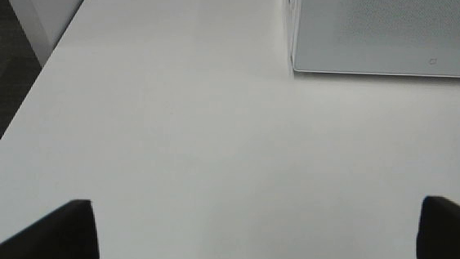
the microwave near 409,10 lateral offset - Right by 17.4 centimetres.
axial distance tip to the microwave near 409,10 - 36.8 centimetres.
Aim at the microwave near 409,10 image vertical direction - Up.
